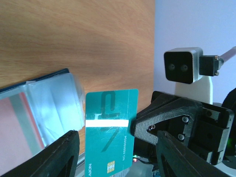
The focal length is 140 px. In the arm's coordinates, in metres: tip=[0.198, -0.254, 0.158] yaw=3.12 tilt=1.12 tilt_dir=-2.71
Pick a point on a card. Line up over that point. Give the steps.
Card: at (111, 129)
Spot straight below the gripper: (9, 112)
Offset right in the picture ≈ 0.027 m
Offset up in the picture ≈ -0.004 m
Picture right, in the arm's axes = (cos(yaw), sin(yaw)) = (cos(3.12), sin(3.12)) = (-1.000, 0.022)
Picture up, in the arm's axes = (-sin(yaw), cos(yaw)) = (-0.022, -1.000)
Move = offset right × picture right + offset up × picture up = 0.027 × (-1.000, 0.022) + (-0.004) × (-0.022, -1.000) = (-0.027, 0.005) m
Goal = tip + move = (0.198, -0.254) + (-0.027, 0.005) = (0.171, -0.249) m
Distance to move = √((-0.027)² + 0.005²) = 0.027 m
Lined up to begin with (within 0.02 m)? 0.027 ≥ 0.02, so no
